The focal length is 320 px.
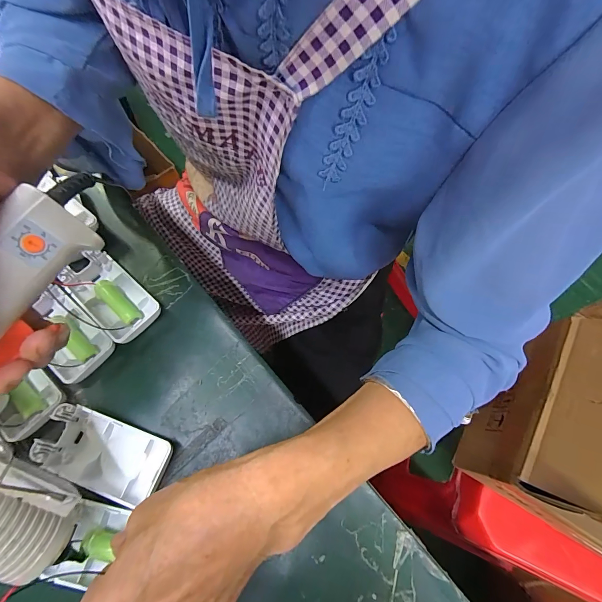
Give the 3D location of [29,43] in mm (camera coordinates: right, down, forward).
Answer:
(-187, -177, 221)

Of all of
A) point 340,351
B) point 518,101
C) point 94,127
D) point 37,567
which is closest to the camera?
point 518,101

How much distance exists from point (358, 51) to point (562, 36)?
0.257ft

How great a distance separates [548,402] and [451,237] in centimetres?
29.6

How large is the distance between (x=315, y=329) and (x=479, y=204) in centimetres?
32.9

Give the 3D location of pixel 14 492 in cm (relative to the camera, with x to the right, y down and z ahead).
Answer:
(-15.1, 10.1, 17.0)

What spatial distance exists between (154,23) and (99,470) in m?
0.288

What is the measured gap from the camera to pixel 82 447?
0.245 m

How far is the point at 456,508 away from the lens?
489 mm

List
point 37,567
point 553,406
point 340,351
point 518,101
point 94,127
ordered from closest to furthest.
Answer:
point 518,101
point 37,567
point 94,127
point 553,406
point 340,351

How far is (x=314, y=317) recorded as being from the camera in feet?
1.514

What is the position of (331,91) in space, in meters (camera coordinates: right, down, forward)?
(0.016, -0.108, 0.166)

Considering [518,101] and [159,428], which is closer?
[518,101]

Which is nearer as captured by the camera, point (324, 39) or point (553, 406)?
point (324, 39)

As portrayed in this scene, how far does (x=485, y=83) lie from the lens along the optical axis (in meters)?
0.142

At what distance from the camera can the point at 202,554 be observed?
0.482 ft

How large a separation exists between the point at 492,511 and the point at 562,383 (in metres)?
0.226

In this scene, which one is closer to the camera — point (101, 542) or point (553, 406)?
point (101, 542)

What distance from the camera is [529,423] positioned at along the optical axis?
36.1 centimetres

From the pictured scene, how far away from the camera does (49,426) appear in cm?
25.0

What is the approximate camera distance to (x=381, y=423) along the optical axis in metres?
0.191

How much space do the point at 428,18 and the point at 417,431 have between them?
20.8cm

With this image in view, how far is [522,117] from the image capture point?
0.139 metres
